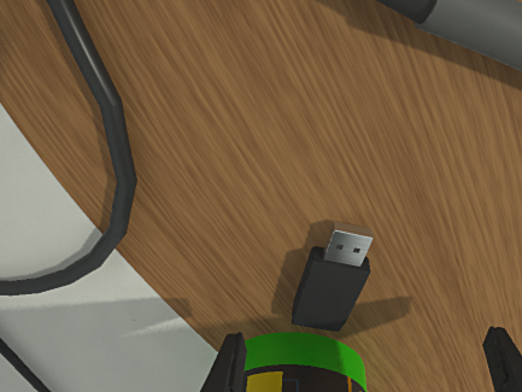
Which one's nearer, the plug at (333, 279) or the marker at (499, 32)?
the marker
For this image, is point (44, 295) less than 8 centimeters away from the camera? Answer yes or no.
no
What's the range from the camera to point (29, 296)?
16.9 centimeters
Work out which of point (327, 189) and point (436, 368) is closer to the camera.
point (327, 189)
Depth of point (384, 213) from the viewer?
12.3 centimeters
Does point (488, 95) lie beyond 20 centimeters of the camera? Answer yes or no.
no
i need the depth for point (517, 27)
7.3 centimeters
